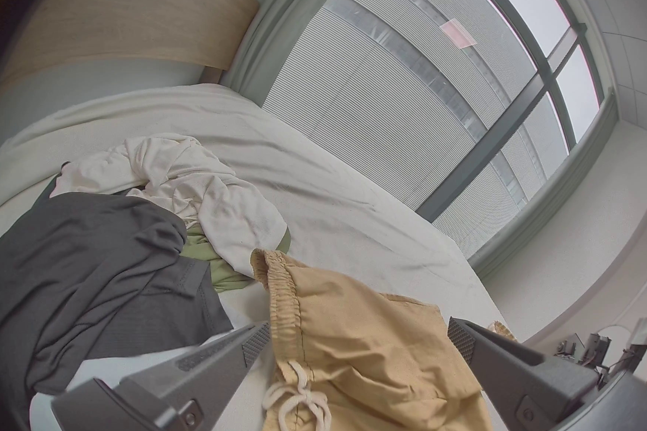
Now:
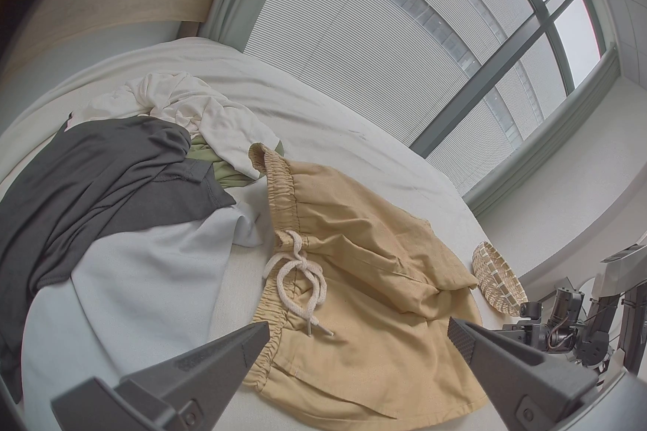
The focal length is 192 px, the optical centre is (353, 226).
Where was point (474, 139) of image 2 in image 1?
[480, 203]
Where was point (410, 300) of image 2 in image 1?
[418, 422]
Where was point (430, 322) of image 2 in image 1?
[436, 430]
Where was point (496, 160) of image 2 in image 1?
[501, 221]
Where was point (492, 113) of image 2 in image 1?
[498, 176]
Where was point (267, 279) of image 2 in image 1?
[268, 411]
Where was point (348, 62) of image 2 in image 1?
[360, 127]
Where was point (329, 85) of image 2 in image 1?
[341, 148]
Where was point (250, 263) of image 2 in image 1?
[248, 389]
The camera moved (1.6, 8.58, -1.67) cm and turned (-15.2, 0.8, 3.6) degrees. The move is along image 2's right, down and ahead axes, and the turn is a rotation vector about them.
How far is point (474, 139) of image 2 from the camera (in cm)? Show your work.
Same point in image 1: (480, 203)
Lens distortion: too large to triangulate
Depth ≈ 126.2 cm
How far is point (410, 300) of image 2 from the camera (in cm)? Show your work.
Same point in image 1: (418, 422)
Lens distortion: too large to triangulate
Depth ≈ 23.6 cm
